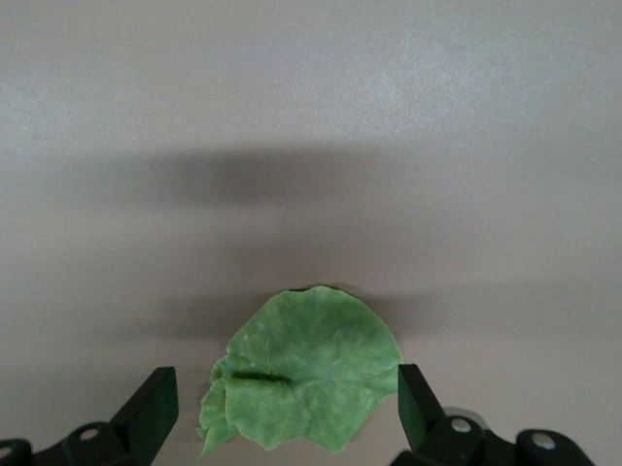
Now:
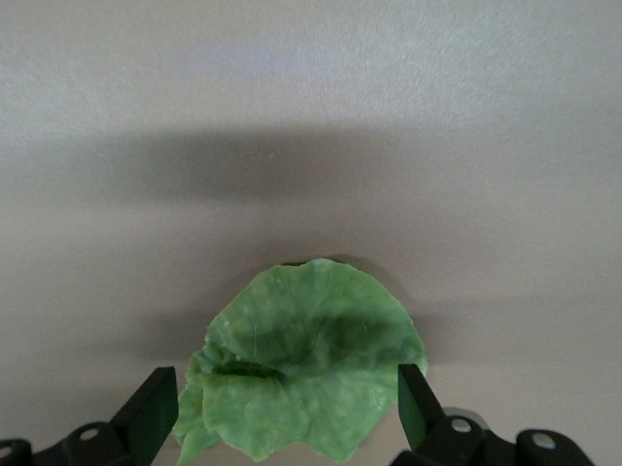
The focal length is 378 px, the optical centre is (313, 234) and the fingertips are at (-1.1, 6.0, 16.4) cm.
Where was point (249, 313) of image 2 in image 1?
[263, 328]
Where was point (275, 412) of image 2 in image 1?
[283, 409]
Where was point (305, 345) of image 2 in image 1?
[307, 354]
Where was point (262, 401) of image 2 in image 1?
[273, 400]
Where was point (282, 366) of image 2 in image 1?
[289, 372]
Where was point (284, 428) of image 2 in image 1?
[290, 423]
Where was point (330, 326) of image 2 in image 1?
[328, 340]
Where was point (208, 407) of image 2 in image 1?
[229, 404]
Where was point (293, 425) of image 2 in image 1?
[298, 421]
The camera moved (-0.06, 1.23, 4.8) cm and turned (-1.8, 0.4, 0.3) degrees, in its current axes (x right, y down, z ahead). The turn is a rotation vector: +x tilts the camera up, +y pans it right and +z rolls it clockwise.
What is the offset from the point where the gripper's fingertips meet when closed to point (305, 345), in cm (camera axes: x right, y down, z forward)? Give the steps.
Same point in image 1: (307, 354)
Lens distortion: small
With the camera's turn undone = (307, 354) rotated by (1.8, -0.4, -0.3) degrees = (305, 341)
Disparity in y = 341 - 345 = -4 px, too small to triangulate
Depth by eye ~ 18.3 cm
Right of the camera = (x - centre x) * depth / focal length = (305 - 313) * 18.3 / 378 = -0.4 cm
Down from the camera = (y - centre y) * depth / focal length = (345 - 234) * 18.3 / 378 = 5.4 cm
Offset = (right, down, depth) - fingertips = (-0.4, 5.4, 18.3) - (-1.1, 6.0, 16.4) = (0.7, -0.6, 1.9) cm
Would the fingertips close on that exact spot? no
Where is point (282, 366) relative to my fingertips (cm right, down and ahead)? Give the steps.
Same point in image 1: (289, 372)
Lens distortion: small
With the camera's turn undone = (289, 372) rotated by (1.8, -0.4, -0.3) degrees = (287, 359)
Disparity in y = 359 - 366 = -7 px, too small to triangulate
Depth by eye ~ 18.7 cm
Right of the camera = (x - centre x) * depth / focal length = (282 - 313) * 18.7 / 378 = -1.5 cm
Down from the camera = (y - centre y) * depth / focal length = (366 - 234) * 18.7 / 378 = 6.5 cm
Offset = (right, down, depth) - fingertips = (-1.5, 6.5, 18.7) - (-1.1, 6.0, 16.4) = (-0.4, 0.5, 2.3) cm
Would the fingertips close on that exact spot? no
